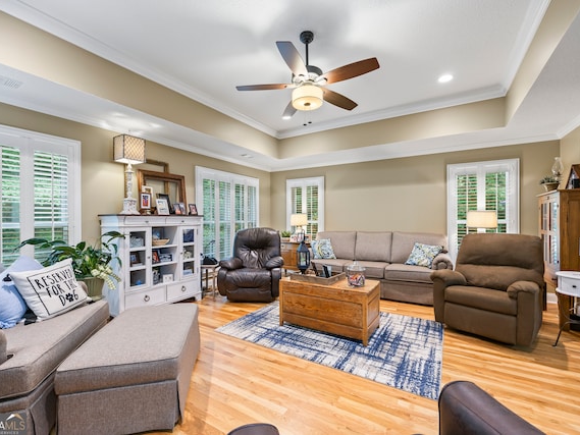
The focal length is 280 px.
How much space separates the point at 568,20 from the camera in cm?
191

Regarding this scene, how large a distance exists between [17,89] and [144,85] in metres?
1.17

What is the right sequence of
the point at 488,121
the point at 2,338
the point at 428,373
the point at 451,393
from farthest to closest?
the point at 488,121, the point at 428,373, the point at 2,338, the point at 451,393

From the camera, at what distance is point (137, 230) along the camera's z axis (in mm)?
3639

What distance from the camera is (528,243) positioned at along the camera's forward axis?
3147 millimetres

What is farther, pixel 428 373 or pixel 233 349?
pixel 233 349

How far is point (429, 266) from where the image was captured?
435cm

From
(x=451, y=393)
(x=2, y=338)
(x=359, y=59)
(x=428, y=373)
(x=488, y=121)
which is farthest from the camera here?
(x=488, y=121)

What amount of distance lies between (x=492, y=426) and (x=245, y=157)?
5.37m

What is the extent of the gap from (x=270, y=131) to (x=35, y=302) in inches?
177

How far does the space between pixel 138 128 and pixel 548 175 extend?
6048 millimetres

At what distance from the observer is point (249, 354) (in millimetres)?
2637

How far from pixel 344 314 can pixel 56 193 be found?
355 cm

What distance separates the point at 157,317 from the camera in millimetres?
2298

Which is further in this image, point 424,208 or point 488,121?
point 424,208

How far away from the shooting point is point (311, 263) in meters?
3.68

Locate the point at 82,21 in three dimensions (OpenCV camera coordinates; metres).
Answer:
(-1.94, -1.82, 2.57)

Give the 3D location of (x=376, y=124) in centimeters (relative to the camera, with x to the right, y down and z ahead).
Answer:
(149, -160, 481)

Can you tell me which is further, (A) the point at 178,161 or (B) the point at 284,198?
(B) the point at 284,198

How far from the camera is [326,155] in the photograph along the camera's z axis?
5.49m

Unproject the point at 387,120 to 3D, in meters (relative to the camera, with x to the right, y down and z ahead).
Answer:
(1.65, -1.63, 4.71)

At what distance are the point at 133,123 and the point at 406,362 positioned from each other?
4.19 m

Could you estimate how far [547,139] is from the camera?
4.25 meters
